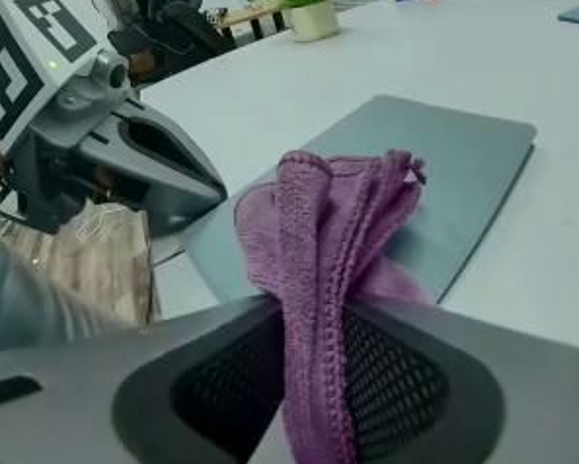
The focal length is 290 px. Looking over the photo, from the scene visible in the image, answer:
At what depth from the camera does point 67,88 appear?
150 mm

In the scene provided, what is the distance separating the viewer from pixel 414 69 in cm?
29.7

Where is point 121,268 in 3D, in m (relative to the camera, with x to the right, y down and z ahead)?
(-0.820, 0.205, 1.396)

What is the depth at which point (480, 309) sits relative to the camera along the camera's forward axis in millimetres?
115

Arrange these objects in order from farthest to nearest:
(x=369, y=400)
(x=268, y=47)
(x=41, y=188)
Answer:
(x=268, y=47) → (x=41, y=188) → (x=369, y=400)

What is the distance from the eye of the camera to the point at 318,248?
0.11m

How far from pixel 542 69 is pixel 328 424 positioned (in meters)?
0.36

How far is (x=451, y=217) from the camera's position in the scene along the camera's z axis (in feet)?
0.46

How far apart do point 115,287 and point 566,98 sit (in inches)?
62.97

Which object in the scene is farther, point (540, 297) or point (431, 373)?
point (540, 297)

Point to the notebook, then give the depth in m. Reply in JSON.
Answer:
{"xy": [437, 162], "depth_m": 0.168}

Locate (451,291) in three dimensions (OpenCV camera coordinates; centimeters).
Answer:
(7.2, 3.0, 12.5)

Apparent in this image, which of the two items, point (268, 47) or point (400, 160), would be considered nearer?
point (400, 160)

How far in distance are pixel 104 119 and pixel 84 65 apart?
0.04 m

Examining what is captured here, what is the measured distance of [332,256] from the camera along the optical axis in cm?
10.5

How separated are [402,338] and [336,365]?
0.03 meters

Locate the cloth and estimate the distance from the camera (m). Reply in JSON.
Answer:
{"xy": [328, 252], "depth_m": 0.105}

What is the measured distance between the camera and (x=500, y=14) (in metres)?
0.38

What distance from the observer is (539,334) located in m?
0.10
